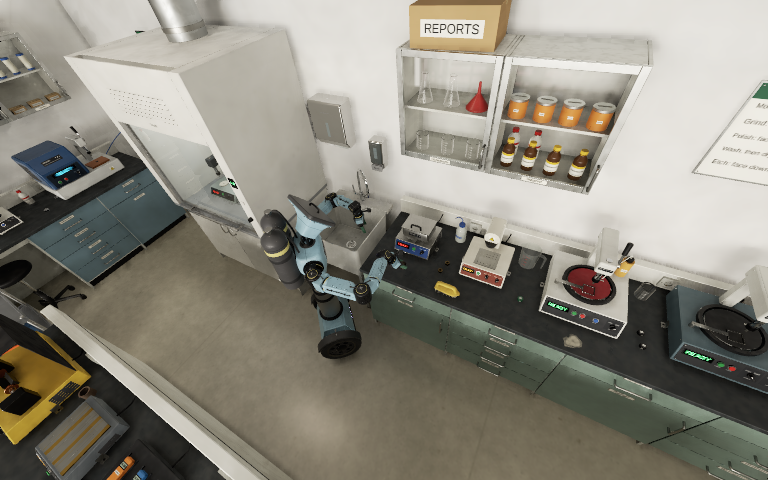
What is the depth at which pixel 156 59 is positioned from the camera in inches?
68.33

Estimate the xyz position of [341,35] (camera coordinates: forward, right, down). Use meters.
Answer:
(1.840, -0.255, -1.225)

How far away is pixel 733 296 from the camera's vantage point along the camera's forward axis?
1.566 meters

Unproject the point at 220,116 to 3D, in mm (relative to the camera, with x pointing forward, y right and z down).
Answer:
(1777, -946, -715)

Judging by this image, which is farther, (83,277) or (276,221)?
(83,277)

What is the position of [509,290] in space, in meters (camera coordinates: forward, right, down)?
(1.944, 0.795, 0.320)

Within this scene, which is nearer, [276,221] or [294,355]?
[276,221]

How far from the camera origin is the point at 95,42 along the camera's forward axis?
3.173 m

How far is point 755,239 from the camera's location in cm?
151.9

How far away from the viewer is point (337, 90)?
6.963 feet

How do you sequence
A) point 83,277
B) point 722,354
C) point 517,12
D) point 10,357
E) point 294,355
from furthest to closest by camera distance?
1. point 83,277
2. point 294,355
3. point 10,357
4. point 722,354
5. point 517,12

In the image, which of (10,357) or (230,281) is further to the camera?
(230,281)

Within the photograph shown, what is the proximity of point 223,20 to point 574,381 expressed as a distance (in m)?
3.360

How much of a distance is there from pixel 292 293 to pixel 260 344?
562 mm

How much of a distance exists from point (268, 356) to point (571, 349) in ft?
7.568

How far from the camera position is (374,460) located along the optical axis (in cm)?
211.0

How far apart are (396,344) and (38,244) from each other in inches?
135.62

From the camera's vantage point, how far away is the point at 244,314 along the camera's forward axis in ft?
9.831

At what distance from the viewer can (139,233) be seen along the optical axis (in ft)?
11.789

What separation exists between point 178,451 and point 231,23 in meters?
2.650

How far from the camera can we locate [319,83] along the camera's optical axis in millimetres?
2156

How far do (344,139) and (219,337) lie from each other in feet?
7.034

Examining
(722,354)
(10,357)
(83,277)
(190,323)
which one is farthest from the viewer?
(83,277)
